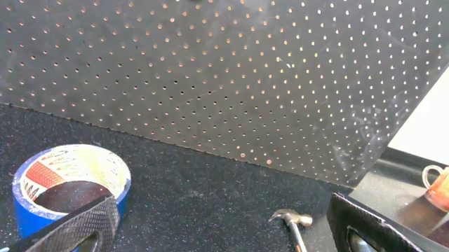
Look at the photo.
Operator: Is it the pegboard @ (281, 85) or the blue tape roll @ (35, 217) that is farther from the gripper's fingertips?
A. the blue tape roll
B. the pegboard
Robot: B
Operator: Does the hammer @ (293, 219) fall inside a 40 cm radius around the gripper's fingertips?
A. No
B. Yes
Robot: B
